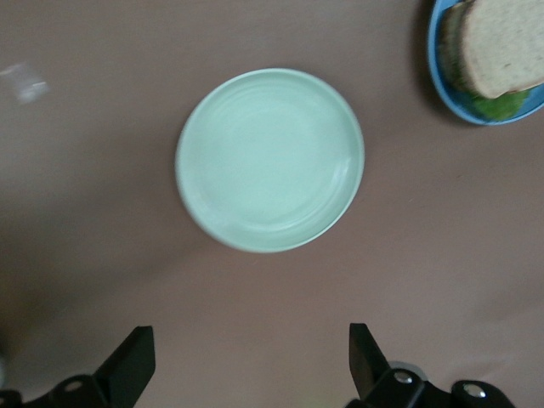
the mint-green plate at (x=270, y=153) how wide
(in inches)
8.1 inches

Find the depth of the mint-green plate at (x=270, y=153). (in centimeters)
36.4 centimeters

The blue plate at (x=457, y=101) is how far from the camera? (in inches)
14.3 inches

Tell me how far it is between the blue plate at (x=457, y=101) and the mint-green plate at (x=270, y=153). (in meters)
0.216 meters

